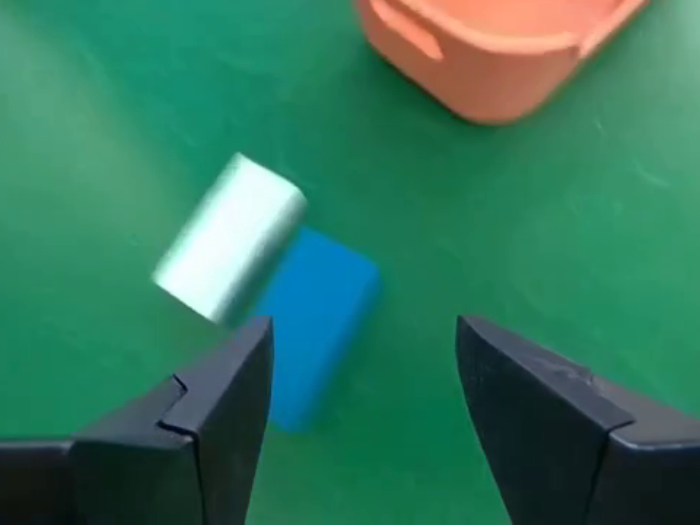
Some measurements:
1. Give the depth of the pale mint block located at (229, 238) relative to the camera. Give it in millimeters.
Roughly 179 millimeters from the viewpoint.
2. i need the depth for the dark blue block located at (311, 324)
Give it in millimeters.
Its depth is about 154 millimeters.
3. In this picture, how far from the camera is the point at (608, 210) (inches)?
Roughly 7.0 inches.
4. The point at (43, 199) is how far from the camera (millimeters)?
It's 210 millimeters away.
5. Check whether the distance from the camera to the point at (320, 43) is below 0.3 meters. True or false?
true
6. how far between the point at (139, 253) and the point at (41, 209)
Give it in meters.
About 0.056 meters apart.
